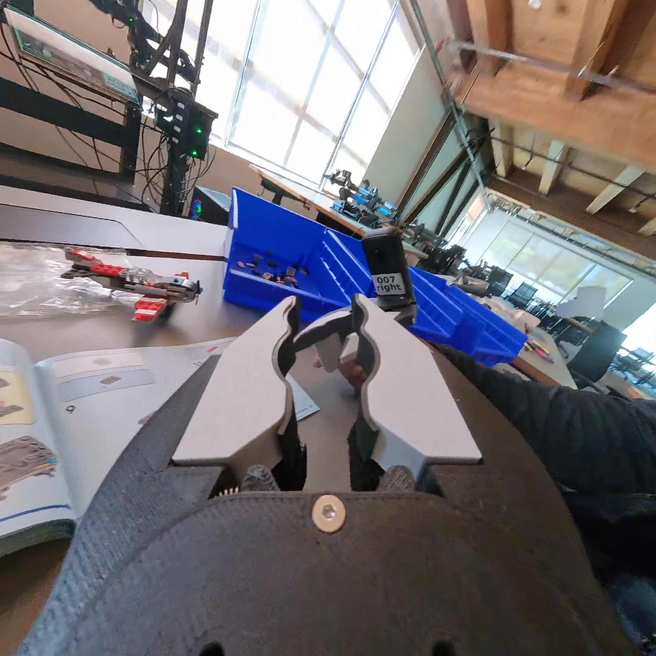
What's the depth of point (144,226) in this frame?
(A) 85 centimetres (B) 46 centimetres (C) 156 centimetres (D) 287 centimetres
B
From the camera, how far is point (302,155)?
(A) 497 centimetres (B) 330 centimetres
B
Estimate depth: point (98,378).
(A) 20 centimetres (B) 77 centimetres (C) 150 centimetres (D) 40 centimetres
A
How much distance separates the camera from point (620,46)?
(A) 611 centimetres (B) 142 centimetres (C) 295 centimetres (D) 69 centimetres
C
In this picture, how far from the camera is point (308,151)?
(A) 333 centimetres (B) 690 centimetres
A
